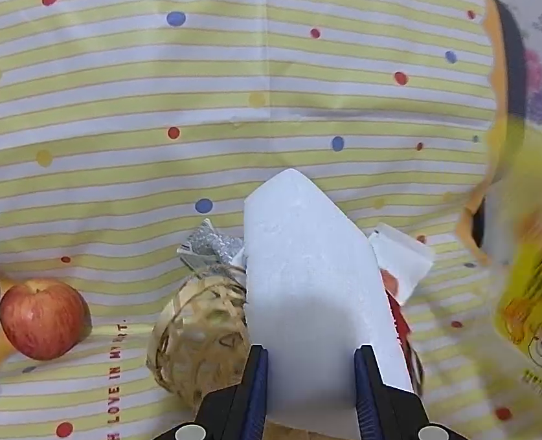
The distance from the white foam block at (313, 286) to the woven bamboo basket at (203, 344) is 11 centimetres.
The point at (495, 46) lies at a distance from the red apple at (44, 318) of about 55 centimetres.
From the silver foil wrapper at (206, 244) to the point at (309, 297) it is 19 centimetres.
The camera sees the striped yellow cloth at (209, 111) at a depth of 32 centimetres.
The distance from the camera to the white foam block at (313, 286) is 13 centimetres.
